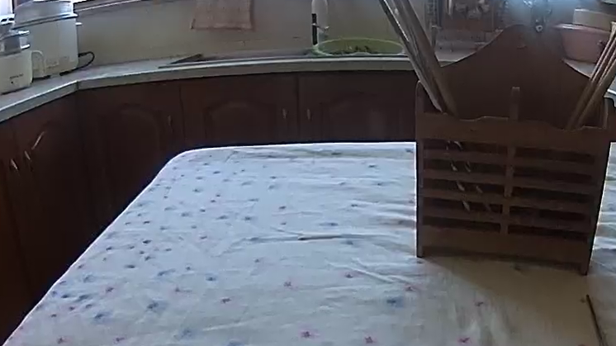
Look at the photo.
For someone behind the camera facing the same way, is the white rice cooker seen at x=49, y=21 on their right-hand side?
no

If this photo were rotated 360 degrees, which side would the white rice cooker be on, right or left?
left

